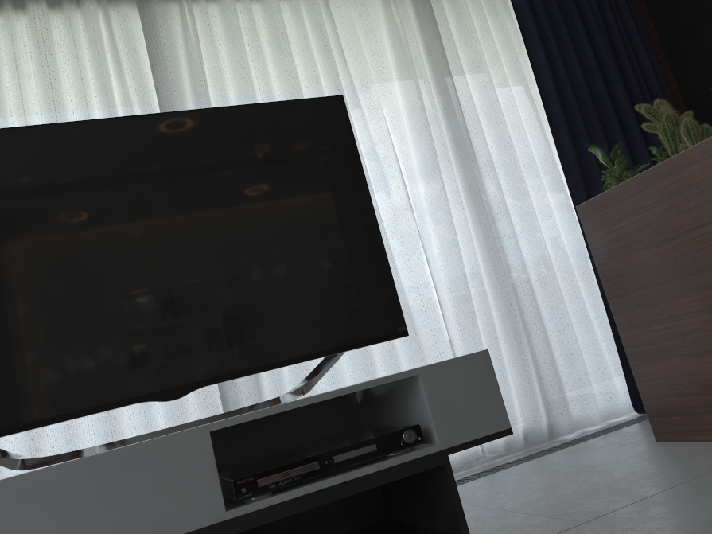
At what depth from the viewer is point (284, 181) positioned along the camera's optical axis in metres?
1.86

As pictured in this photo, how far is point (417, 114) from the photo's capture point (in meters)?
3.59

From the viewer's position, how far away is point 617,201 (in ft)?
8.78

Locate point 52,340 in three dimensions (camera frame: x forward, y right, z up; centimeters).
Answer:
(159, -68, -16)

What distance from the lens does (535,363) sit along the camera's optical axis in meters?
3.53

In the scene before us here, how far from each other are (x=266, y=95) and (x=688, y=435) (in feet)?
7.59

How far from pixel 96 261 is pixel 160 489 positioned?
563mm

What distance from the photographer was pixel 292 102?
192 centimetres

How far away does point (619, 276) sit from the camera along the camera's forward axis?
9.03 feet

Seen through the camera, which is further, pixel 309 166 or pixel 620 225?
pixel 620 225

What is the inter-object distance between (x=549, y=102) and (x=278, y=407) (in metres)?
2.92

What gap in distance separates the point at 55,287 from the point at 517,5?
3.26 meters

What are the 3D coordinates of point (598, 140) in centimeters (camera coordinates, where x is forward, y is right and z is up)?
(390, 136, 71)

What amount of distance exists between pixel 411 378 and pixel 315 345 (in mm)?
263

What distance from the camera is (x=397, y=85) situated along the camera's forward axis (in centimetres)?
368

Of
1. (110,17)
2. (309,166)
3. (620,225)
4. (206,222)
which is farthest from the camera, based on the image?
(110,17)

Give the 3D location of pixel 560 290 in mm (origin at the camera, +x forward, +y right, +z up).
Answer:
(3606, 1044, -120)

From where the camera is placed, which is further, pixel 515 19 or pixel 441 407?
pixel 515 19

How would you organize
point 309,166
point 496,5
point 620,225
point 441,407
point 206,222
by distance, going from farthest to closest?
point 496,5 > point 620,225 > point 309,166 > point 206,222 > point 441,407

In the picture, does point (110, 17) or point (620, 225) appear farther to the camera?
point (110, 17)

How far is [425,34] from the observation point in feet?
12.4

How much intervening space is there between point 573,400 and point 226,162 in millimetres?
2430

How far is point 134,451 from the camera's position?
1.40m
